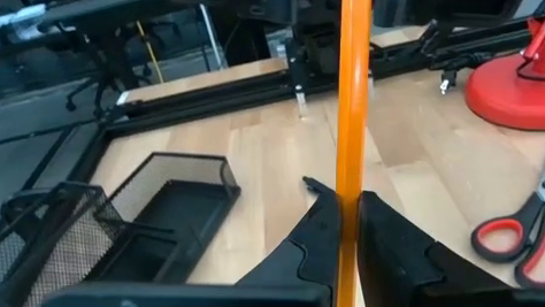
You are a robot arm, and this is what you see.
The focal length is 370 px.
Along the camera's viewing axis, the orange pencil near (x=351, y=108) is 9.6 cm out.
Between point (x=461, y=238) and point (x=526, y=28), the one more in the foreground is point (x=461, y=238).
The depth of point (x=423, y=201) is 35.8 cm.
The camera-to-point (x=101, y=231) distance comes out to 35.8 cm.
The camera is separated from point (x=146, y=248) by 35.5 cm.
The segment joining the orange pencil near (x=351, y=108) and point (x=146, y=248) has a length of 31.0 cm.
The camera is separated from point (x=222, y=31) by 84.3 cm.
